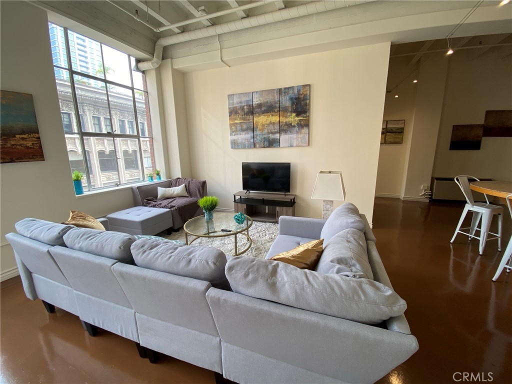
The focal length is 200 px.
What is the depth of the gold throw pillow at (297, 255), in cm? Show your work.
Edge pixels: (271, 260), (322, 239)
Real size: about 35.6 cm
Size in pixels = sqrt((322 - 271)^2 + (260 - 239)^2) = 55 px
Distance from the camera = focal length * real size / size in pixels = 200 * 35.6 / 55 = 129.5 cm
